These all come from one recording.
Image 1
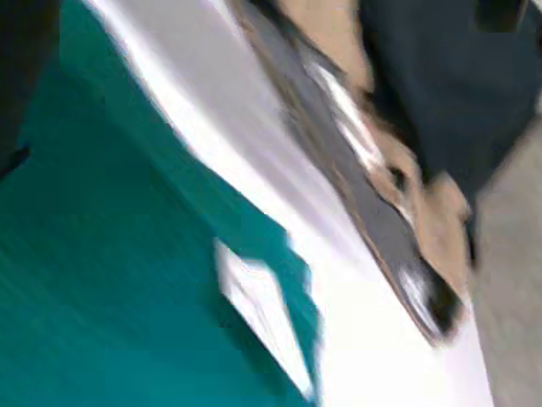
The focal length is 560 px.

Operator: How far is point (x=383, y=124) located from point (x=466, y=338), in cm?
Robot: 28.8
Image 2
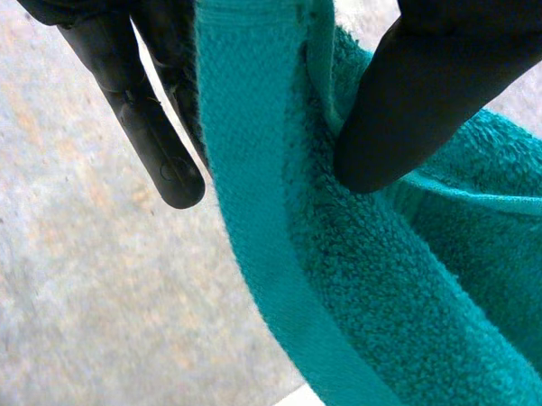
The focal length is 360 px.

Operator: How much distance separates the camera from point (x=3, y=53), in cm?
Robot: 55.0
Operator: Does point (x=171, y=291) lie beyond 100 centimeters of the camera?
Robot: nope
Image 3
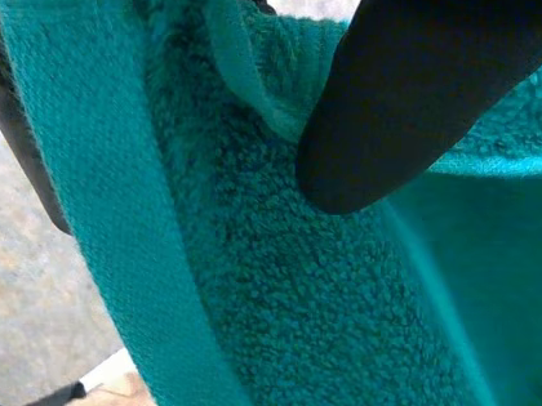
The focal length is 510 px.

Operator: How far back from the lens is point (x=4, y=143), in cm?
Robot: 61.6
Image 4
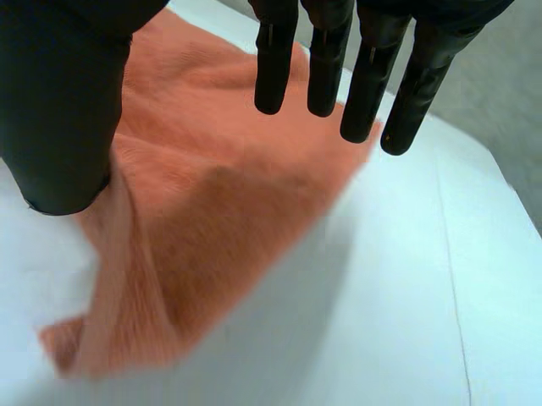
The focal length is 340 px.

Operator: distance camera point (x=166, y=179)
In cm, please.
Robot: 19.7
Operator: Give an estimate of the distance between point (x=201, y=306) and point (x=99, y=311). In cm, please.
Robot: 4.1
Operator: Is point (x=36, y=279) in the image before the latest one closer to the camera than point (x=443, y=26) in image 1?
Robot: nope
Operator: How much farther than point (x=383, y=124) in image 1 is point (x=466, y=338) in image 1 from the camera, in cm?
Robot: 13.9
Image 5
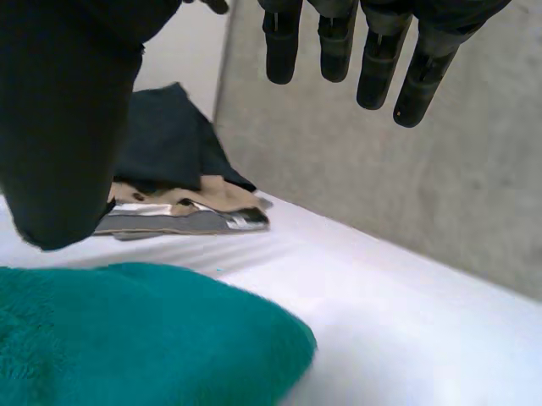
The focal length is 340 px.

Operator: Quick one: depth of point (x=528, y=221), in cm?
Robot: 52.4
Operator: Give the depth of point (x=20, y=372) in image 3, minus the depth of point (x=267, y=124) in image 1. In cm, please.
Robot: 29.0
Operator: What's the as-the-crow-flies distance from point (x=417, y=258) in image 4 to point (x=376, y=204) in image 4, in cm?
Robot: 5.5
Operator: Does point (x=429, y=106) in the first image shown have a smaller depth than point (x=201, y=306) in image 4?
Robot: nope
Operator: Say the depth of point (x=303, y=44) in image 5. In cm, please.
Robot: 75.5
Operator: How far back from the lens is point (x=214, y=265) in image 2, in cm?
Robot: 58.7
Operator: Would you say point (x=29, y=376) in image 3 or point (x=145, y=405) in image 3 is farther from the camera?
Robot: point (x=29, y=376) in image 3
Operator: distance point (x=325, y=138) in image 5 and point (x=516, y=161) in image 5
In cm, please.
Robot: 35.1
